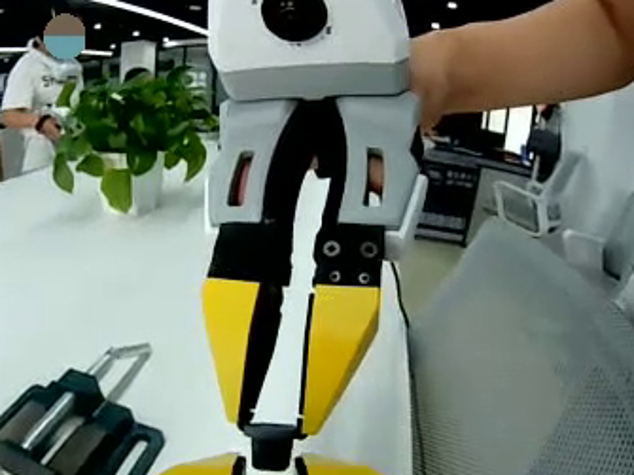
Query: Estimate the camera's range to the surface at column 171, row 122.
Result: 70.7 centimeters
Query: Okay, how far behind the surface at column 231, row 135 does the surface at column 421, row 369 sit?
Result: 22.1 centimeters
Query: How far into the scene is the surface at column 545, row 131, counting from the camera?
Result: 249.9 centimeters
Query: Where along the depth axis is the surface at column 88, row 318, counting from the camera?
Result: 38.8 centimeters
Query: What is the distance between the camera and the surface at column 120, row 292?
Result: 45.4 centimeters
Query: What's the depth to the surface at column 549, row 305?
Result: 27.5 centimeters
